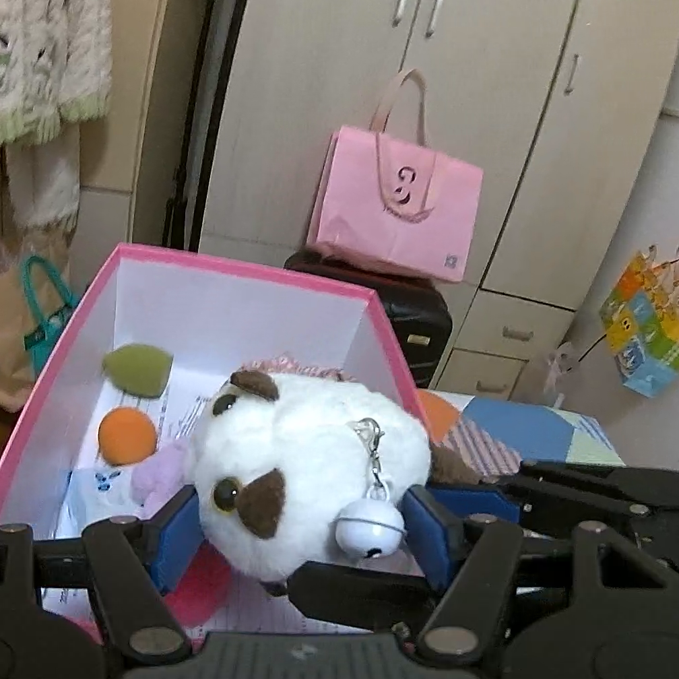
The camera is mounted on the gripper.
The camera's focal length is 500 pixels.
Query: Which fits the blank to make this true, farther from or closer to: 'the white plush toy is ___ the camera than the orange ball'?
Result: closer to
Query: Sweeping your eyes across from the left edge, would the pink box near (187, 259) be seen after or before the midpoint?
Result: before
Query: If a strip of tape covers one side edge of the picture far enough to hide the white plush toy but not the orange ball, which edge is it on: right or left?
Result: right
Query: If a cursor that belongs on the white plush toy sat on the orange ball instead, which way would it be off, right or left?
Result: left
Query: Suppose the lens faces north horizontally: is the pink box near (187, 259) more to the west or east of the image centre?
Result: west
